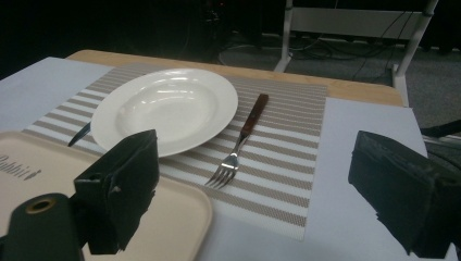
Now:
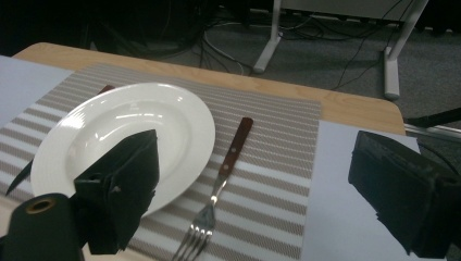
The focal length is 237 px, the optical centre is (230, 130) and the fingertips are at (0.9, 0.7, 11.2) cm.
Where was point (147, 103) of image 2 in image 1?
[181, 83]
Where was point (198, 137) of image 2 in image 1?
[223, 105]
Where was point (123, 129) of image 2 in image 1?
[162, 101]
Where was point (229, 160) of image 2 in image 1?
[249, 123]
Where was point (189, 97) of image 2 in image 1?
[216, 77]
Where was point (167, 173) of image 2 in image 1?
[198, 130]
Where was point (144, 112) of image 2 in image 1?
[178, 89]
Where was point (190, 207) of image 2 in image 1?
[217, 156]
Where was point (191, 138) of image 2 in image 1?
[218, 106]
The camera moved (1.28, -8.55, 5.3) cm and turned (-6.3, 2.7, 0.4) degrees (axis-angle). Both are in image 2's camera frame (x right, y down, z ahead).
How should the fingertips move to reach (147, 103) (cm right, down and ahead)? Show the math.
In image 1: (181, 83)
Lens distortion: small
Corrected for the turn = (181, 83) rotated by (6.3, -2.7, -0.4) degrees = (167, 55)
Disparity in y = 55 - 103 = -48 px
Pixels from centre = 55 - 130 = -75 px
Depth = (focal length * move down - pixels from centre * move ahead) / disparity = (237 * (-8.55) - (-75) * 5.3) / (-48) = (-2026.35 - (-397.5)) / (-48) = -1628.85 / (-48) = 33.9 cm
Right of the camera = (x - centre x) * depth / focal length = (147 - 230) * 33.9 / 237 = -11.9 cm
Down from the camera = (y - centre y) * depth / focal length = (103 - 130) * 33.9 / 237 = -3.9 cm
Offset = (right, down, depth) - fingertips = (-11.9, -3.9, 33.9) - (0.9, 0.7, 11.2) = (-12.8, -4.6, 22.7) cm
Between the fingers? no
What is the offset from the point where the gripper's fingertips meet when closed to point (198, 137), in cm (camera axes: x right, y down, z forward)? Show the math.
In image 1: (223, 105)
Lens distortion: small
Corrected for the turn = (223, 105) rotated by (6.3, -2.7, -0.4) degrees = (211, 78)
Disparity in y = 78 - 137 = -59 px
Pixels from centre = 78 - 130 = -52 px
Depth = (focal length * move down - pixels from centre * move ahead) / disparity = (237 * (-8.55) - (-52) * 5.3) / (-59) = (-2026.35 - (-275.6)) / (-59) = -1750.75 / (-59) = 29.7 cm
Right of the camera = (x - centre x) * depth / focal length = (198 - 230) * 29.7 / 237 = -4.0 cm
Down from the camera = (y - centre y) * depth / focal length = (137 - 130) * 29.7 / 237 = 0.9 cm
Offset = (right, down, depth) - fingertips = (-4.0, 0.9, 29.7) - (0.9, 0.7, 11.2) = (-4.9, 0.2, 18.5) cm
Between the fingers? no
